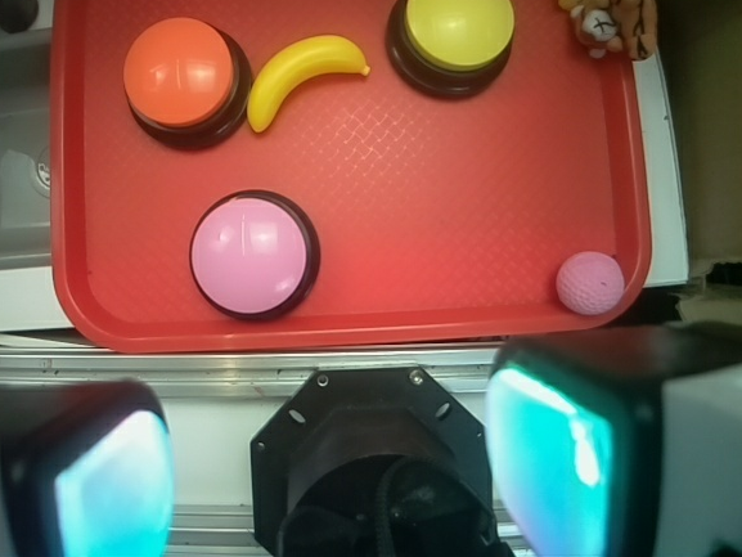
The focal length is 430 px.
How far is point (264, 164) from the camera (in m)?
0.288
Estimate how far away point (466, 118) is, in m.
0.292
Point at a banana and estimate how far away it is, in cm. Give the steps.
Location: (298, 72)
Edges: (247, 104), (355, 45)
Span in the image = √((355 − 247)² + (104 − 45)²) = 123 px
Physical span ≈ 8.1 cm
Distance from the camera = focal length × physical span / span in the image = 430 × 8.1 / 123 = 28.3 cm
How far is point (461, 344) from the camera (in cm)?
28.3
